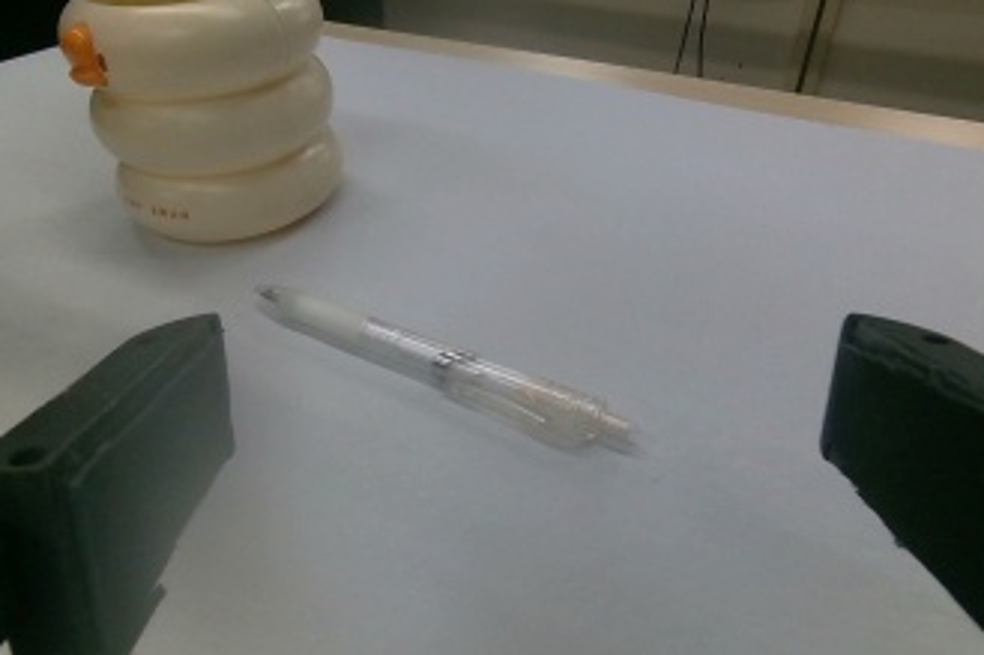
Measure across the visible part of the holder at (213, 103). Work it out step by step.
True span ≈ 9.5 cm
Opposite edges: (91, 118), (331, 87)
Span in pixels = √((331 - 91)² + (118 - 87)²) = 242 px
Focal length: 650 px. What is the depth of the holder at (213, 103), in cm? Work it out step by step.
Distance from the camera = focal length · true span / span in pixels = 650 · 9.5 / 242 = 25.5 cm
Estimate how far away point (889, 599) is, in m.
0.150
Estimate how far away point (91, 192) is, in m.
0.332
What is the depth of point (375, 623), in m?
0.150
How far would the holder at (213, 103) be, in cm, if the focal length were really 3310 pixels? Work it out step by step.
Distance from the camera = focal length · true span / span in pixels = 3310 · 9.5 / 242 = 129.9 cm
